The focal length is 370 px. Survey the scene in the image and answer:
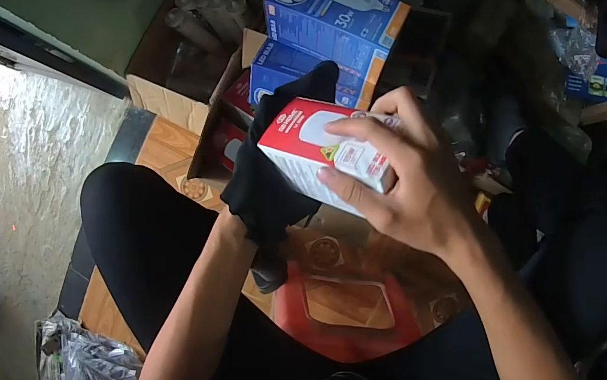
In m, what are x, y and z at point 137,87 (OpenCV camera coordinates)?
(-0.381, -0.237, 0.766)

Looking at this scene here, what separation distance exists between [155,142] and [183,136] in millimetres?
86

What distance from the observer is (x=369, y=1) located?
484 millimetres

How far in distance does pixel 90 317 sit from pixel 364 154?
1073mm

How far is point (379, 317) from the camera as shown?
972 mm

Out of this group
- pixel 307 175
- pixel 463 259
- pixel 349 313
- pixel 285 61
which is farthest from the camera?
pixel 349 313

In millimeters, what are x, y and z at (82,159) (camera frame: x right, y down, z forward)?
(-695, -101, 1011)

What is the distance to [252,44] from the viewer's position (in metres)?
0.65

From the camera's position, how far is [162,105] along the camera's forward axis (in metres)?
0.79

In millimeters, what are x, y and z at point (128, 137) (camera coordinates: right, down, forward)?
(-506, -154, 976)

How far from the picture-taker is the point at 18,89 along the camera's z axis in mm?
1028

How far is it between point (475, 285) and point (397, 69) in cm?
42.1

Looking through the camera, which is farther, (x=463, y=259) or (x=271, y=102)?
(x=271, y=102)

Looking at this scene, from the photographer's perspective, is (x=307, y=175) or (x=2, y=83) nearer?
(x=307, y=175)

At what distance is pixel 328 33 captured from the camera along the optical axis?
0.50 metres

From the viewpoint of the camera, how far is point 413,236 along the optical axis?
0.929 ft

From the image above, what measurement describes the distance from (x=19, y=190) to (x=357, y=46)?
119.8 cm

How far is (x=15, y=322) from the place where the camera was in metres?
1.03

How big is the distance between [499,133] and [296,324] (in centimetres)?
55.3

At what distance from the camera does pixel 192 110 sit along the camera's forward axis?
75.8 cm

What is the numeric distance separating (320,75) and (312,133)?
0.12 meters

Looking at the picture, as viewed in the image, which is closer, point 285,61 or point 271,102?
point 271,102

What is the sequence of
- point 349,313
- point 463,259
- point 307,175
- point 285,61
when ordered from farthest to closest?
1. point 349,313
2. point 285,61
3. point 307,175
4. point 463,259
